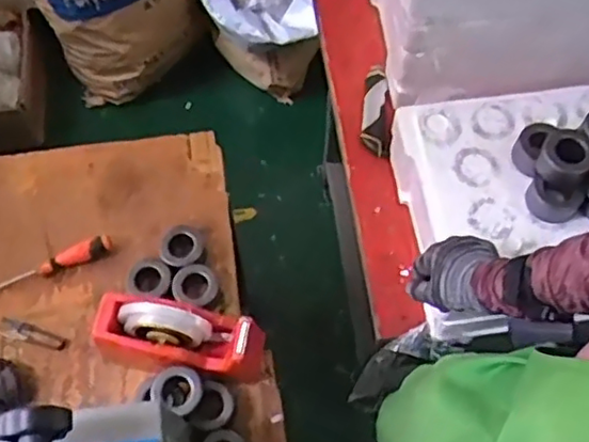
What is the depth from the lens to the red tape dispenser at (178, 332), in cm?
84.8
